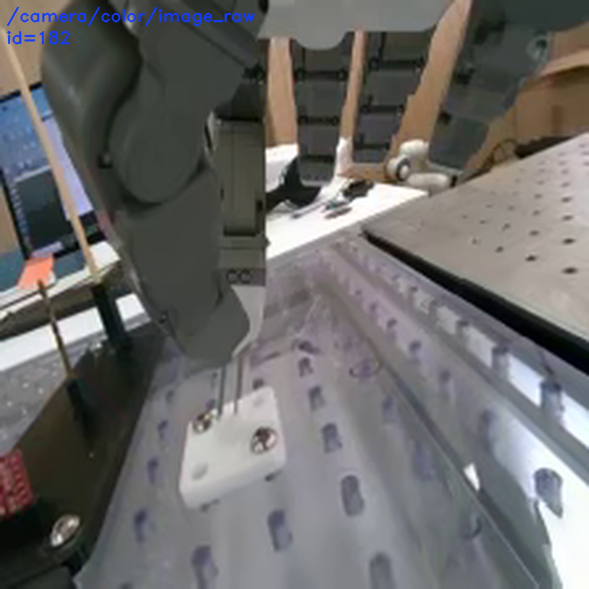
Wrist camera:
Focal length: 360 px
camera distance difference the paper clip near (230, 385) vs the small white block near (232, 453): 5.7cm
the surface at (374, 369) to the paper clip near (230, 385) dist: 7.7cm
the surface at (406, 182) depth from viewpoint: 251.6cm
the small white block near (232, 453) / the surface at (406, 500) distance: 6.4cm
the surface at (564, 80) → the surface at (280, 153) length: 243.1cm
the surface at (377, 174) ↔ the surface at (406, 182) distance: 20.7cm
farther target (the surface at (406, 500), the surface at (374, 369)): The surface at (374, 369)
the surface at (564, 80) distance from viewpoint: 241.2cm
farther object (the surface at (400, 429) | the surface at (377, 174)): The surface at (377, 174)
